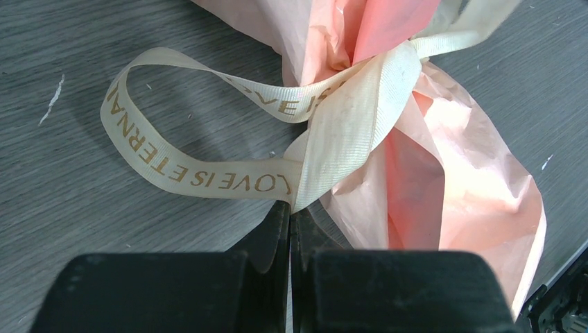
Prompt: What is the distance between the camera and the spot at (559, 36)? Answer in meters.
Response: around 0.316 meters

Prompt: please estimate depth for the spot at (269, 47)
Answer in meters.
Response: around 0.181 meters

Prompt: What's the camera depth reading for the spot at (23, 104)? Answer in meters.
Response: around 0.135 meters

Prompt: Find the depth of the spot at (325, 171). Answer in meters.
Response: around 0.126 meters

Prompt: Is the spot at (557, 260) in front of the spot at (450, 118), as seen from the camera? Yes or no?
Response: no

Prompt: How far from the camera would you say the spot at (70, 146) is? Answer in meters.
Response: around 0.145 meters

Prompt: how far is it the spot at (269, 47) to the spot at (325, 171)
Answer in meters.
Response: around 0.097 meters

